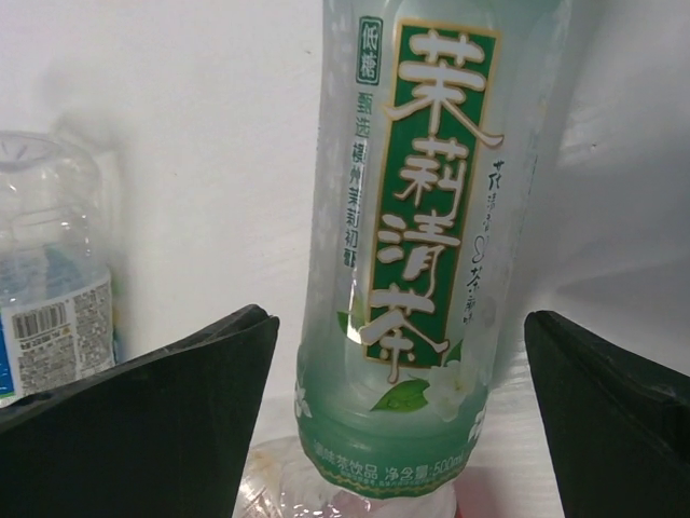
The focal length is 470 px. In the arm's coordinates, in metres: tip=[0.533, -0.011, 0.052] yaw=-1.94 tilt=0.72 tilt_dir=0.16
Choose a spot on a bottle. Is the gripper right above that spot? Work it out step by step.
Bottle: at (33, 342)
Spot straight below the gripper: (398, 313)
Offset right in the image ≈ -0.190 m
Offset up in the image ≈ -0.044 m
Image right, in the arm's axes = (cos(yaw), sin(yaw)) = (cos(-1.94), sin(-1.94)) = (-0.361, -0.933)
Image up, in the arm's axes = (-sin(yaw), cos(yaw)) = (0.933, -0.361)
Move = offset right × image right + offset up × image up = -0.190 × (-0.361, -0.933) + (-0.044) × (0.933, -0.361) = (0.028, 0.193) m
New position = tip + move = (0.533, -0.011) + (0.028, 0.193) = (0.561, 0.182) m
Distance to move = √(0.028² + 0.193²) = 0.195 m
Lined up (within 0.02 m)? 0.195 ≥ 0.02, so no
